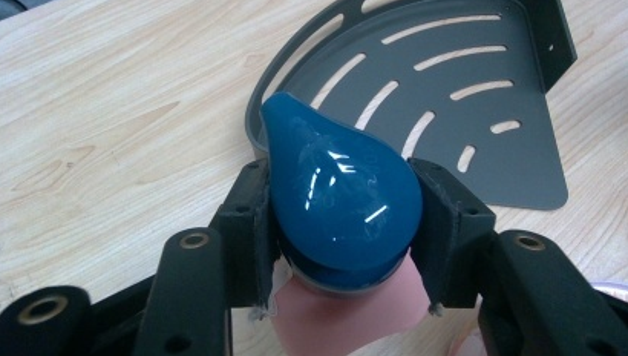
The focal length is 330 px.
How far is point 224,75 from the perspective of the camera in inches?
11.24

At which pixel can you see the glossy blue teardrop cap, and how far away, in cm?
(334, 194), 8.2 cm

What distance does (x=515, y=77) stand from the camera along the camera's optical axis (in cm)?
27.7

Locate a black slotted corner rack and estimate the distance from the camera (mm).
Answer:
(460, 106), 265 mm

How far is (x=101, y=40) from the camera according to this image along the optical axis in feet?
1.007

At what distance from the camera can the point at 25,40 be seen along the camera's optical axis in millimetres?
309

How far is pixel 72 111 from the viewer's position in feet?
0.892

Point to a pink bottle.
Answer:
(334, 319)

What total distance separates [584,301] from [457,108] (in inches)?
9.23

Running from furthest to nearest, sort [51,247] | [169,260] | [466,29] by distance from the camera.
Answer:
[466,29], [51,247], [169,260]

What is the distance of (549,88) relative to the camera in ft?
0.871

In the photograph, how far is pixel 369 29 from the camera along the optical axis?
302 mm

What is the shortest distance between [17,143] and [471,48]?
1.267 feet

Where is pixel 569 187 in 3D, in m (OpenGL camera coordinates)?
(0.181, -0.007, -0.235)

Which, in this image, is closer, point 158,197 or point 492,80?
point 158,197

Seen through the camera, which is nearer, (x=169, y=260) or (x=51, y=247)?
(x=169, y=260)

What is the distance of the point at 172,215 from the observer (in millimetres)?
232

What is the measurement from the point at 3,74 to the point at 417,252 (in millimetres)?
380

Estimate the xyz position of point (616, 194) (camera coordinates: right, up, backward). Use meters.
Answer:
(0.212, -0.011, -0.233)

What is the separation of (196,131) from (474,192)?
8.34 inches
